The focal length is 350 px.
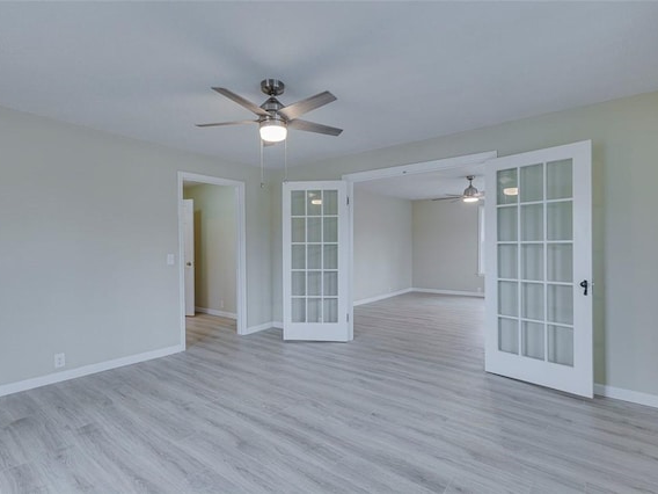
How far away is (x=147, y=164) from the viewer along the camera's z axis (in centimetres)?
396

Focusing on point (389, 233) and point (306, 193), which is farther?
point (389, 233)

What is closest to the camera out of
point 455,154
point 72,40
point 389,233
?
point 72,40

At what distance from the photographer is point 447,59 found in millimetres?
2347

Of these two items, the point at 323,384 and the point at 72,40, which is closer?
the point at 72,40

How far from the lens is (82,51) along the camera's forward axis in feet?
6.99

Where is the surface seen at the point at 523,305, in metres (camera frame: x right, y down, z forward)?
(1.86, 0.56, 3.39)

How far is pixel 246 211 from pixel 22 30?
3.33 m

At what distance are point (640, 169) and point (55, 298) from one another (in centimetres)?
532

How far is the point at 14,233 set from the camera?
9.80 feet

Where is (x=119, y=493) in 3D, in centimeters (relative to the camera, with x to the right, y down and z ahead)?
(-112, 131, 180)

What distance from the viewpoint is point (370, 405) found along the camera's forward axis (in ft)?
9.36

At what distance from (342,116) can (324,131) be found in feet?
2.23

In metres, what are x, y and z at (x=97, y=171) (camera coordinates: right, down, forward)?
(-2.43, -0.80, 3.54)

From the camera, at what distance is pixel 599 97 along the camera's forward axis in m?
3.01

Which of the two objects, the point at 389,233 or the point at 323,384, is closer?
the point at 323,384

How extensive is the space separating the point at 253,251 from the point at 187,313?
7.39 feet

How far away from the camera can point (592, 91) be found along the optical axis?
288 centimetres

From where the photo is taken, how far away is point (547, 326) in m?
3.21

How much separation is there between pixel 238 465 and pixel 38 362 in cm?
242

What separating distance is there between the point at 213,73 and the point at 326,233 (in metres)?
2.74

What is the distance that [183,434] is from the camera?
2.38 metres

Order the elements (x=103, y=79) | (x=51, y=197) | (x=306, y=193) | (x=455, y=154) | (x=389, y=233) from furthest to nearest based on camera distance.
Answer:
(x=389, y=233) > (x=306, y=193) > (x=455, y=154) > (x=51, y=197) > (x=103, y=79)
